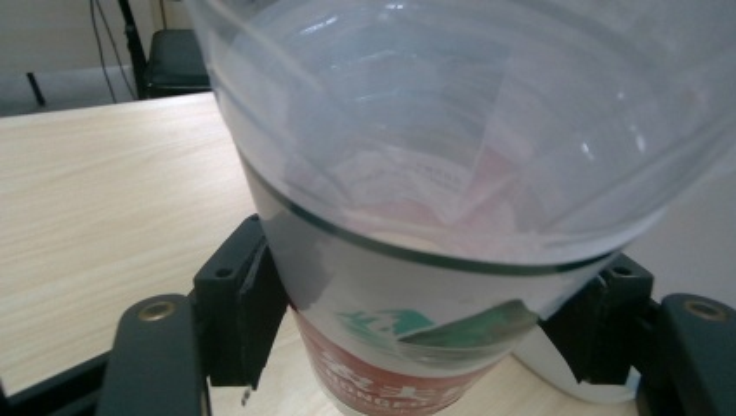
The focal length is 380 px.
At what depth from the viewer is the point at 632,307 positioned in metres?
0.069

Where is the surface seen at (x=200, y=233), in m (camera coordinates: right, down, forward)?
(-0.127, 0.020, 0.287)

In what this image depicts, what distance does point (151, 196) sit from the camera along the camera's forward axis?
306mm

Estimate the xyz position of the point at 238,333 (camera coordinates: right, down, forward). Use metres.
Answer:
(-0.023, 0.023, 0.069)

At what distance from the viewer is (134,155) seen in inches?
13.41

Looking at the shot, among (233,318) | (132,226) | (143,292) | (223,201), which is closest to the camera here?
(233,318)

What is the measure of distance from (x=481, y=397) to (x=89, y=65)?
1.518 metres

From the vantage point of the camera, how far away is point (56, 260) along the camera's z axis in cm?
24.7

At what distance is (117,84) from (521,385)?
160.6 cm

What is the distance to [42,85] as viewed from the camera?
145.8 centimetres

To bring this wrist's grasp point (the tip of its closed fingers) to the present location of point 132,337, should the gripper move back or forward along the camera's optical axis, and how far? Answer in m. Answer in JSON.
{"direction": "back", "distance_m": 0.054}

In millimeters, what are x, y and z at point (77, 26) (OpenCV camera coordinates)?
(-891, -558, 1150)

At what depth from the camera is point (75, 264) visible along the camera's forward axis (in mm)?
248

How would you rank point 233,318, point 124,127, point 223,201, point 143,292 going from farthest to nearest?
1. point 124,127
2. point 223,201
3. point 143,292
4. point 233,318

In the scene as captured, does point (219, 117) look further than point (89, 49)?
No

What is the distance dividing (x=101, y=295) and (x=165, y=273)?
0.124 feet

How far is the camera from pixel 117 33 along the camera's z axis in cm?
119.2

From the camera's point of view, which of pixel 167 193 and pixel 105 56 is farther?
pixel 105 56

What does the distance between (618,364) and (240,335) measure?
7.2 cm

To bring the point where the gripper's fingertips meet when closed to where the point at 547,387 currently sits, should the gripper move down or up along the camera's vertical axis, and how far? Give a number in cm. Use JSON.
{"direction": "down", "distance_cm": 11.1}

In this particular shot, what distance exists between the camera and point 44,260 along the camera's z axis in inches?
9.67

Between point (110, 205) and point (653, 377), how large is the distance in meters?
0.339

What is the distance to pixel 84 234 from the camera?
266 millimetres

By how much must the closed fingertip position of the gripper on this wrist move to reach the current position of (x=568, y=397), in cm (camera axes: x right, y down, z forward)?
(12.0, 11.7, 12.8)

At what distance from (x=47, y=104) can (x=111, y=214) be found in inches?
60.44

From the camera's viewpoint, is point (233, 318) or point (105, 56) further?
point (105, 56)

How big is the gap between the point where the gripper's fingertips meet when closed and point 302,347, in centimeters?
15.4
